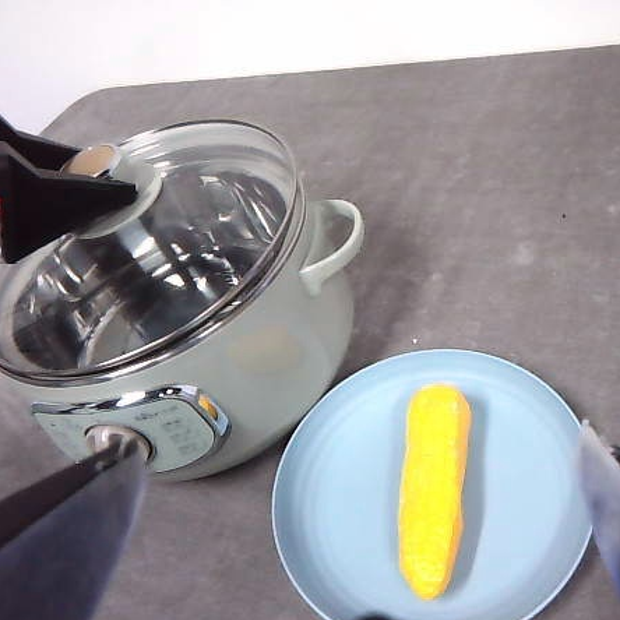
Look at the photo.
The plate at <334, 506> sits 41 cm from the camera.
The corn at <430, 520> sits 36 cm from the camera.
The lid at <136, 279> sits 52 cm from the camera.
The span of the corn at <430, 520> along its longest direction is 13 cm.
The corn at <430, 520> is approximately 4 cm in width.
